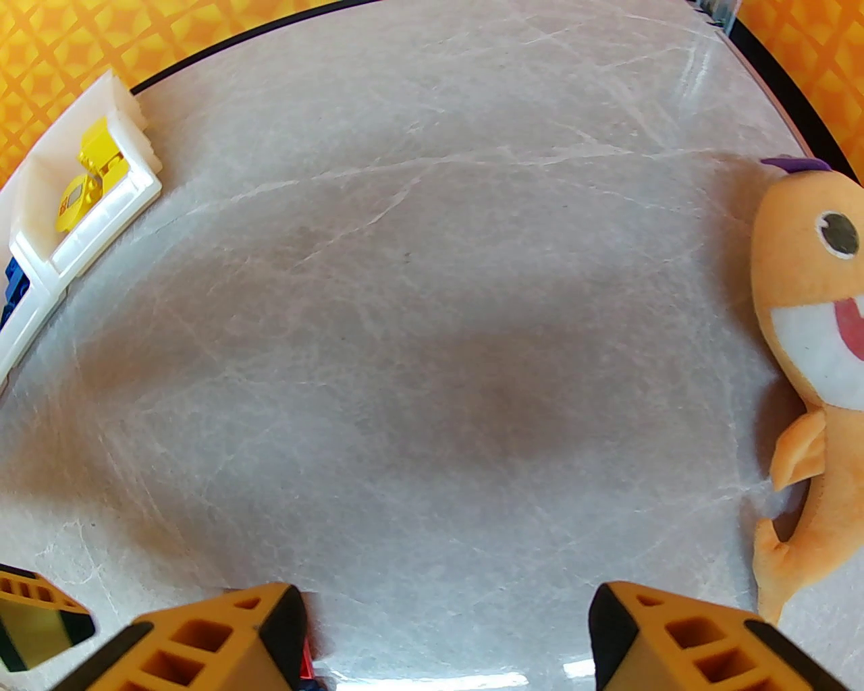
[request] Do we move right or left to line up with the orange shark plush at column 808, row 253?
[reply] Right.
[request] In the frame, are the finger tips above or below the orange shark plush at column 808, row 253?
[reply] In the frame, the finger tips are below the orange shark plush at column 808, row 253.
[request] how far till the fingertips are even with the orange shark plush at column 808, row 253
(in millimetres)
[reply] That'd be 86 millimetres.
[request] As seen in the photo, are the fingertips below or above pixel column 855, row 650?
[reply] In the photo, the fingertips are above pixel column 855, row 650.
